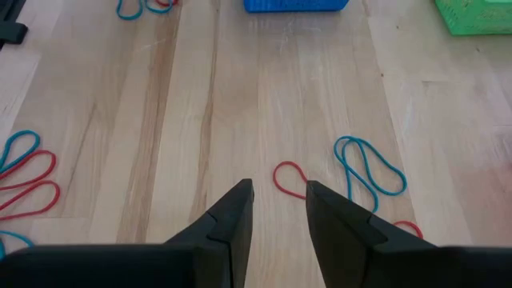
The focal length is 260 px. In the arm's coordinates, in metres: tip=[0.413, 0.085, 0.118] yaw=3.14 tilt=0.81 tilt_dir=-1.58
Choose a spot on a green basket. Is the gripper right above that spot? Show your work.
Green basket: at (474, 17)
Going straight down, the gripper lands at: (269, 230)
Error right in the picture ≈ 0.237 m
Error up in the picture ≈ 0.229 m
Picture right, in the arm's axes = (cos(yaw), sin(yaw)) = (cos(3.14), sin(3.14)) = (-1.000, 0.002)
Picture up, in the arm's axes = (-sin(yaw), cos(yaw)) = (-0.002, -1.000)
Move = error right · picture right + error up · picture up = 0.237 · (-1.000, 0.002) + 0.229 · (-0.002, -1.000) = (-0.237, -0.229) m
Goal = tip + move = (0.413, 0.085) + (-0.237, -0.229) = (0.176, -0.144) m
Length of the move = √((-0.237)² + (-0.229)²) = 0.330 m
Lined up (within 0.02 m)? 0.330 ≥ 0.02, so no
